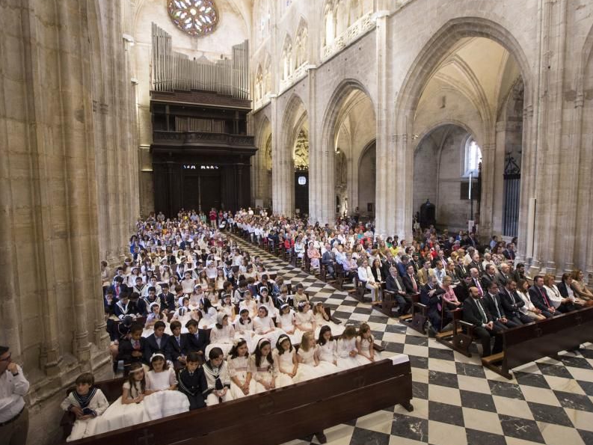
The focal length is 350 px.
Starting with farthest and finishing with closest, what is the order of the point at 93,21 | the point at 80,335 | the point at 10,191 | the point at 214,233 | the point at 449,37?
the point at 214,233, the point at 449,37, the point at 93,21, the point at 80,335, the point at 10,191

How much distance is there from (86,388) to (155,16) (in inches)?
1112

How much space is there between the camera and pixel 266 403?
3722 millimetres

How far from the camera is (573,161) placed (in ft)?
24.2

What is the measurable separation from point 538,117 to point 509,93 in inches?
324

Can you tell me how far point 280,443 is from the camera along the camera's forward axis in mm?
3906

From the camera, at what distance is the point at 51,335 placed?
3.76 metres

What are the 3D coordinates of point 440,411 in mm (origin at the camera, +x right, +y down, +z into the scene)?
(1785, 2332, 4406)

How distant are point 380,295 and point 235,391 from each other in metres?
4.90

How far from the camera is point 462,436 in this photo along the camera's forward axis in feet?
13.0

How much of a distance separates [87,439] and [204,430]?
98 cm

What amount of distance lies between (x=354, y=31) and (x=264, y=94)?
12333 millimetres

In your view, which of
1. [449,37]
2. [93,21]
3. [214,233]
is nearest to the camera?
[93,21]

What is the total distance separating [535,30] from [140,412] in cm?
1020

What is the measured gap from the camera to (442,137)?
21.3 m

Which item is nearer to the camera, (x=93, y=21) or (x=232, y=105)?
(x=93, y=21)

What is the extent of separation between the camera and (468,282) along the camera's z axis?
23.2ft

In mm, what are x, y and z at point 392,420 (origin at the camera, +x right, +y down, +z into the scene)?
(1157, 2367, 4279)

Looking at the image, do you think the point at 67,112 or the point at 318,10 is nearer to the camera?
the point at 67,112

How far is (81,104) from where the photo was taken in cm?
409

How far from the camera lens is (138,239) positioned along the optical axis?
13.0 metres

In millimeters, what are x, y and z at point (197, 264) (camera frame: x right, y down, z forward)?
(-2648, 1110, 9535)

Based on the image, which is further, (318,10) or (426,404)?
(318,10)
